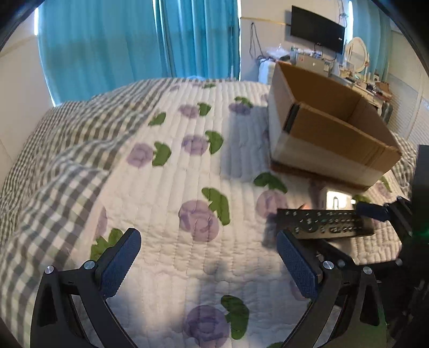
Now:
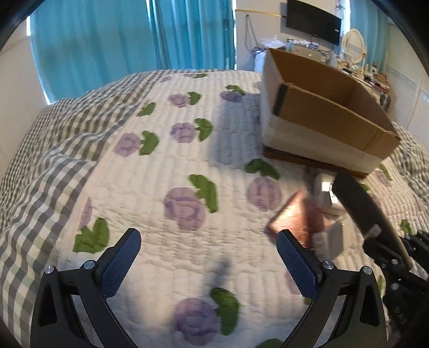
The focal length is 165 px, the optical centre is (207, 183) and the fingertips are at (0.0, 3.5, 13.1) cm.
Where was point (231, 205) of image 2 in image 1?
[241, 218]
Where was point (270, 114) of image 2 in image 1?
[281, 131]
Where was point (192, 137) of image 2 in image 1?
[203, 150]
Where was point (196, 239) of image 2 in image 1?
[209, 249]
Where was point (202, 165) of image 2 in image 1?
[214, 177]
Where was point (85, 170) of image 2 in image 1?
[98, 179]
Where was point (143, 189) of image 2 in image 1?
[158, 201]
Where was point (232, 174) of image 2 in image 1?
[242, 187]
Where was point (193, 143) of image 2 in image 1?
[205, 156]
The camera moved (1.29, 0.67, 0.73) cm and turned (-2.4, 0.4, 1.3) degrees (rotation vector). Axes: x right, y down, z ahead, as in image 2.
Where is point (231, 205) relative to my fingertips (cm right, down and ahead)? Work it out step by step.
In image 1: (241, 218)
Lens distortion: small
With the camera's turn undone = (241, 218) rotated by (2.4, -0.4, -1.3) degrees = (240, 210)
Disparity in x = 240 - 231 = 9 px, too small to triangulate
Depth by eye ≈ 18.1 cm
Right of the camera = (x - centre x) × depth / focal length = (231 - 207) × 18.1 / 165 = 2.6 cm
Down from the camera = (y - centre y) × depth / focal length = (205 - 183) × 18.1 / 165 = 2.4 cm
Offset = (right, down, depth) - fingertips = (2.6, 2.4, 18.1) - (0.0, 3.5, 13.1) = (2.6, -1.1, 5.0) cm
Is that point where the fingertips would close? no
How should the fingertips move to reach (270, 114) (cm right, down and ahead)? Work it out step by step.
In image 1: (281, 131)
Lens distortion: too large to triangulate
Depth by eye ≈ 16.3 cm
Right of the camera ≈ 7.0 cm
Down from the camera ≈ -7.7 cm
Offset = (right, down, depth) - fingertips = (7.0, -7.7, 16.3) - (0.0, 3.5, 13.1) = (7.0, -11.2, 3.2) cm
Is that point where the fingertips would close? no
